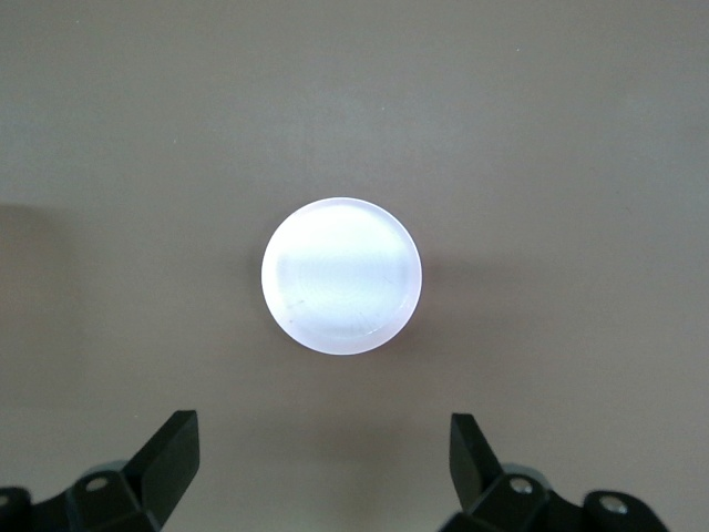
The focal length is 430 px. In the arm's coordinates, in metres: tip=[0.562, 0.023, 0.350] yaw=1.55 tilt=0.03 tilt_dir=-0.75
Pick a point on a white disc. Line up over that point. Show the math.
White disc: at (340, 270)
Spot straight below the gripper: (352, 276)
Offset right in the image: about -0.013 m
Offset up in the image: about 0.007 m
Image right, in the arm's axes = (cos(yaw), sin(yaw)) = (cos(1.55), sin(1.55)) = (0.021, 1.000)
Image up, in the arm's axes = (-sin(yaw), cos(yaw)) = (-1.000, 0.021)
Move = offset right * image right + offset up * image up = -0.013 * (0.021, 1.000) + 0.007 * (-1.000, 0.021) = (-0.007, -0.013) m
New position = tip + move = (0.562, 0.023) + (-0.007, -0.013) = (0.555, 0.010) m
Length of the move = sqrt((-0.007)^2 + (-0.013)^2) = 0.015 m
Lined up to begin with (within 0.02 m)? 0.015 < 0.02, so yes
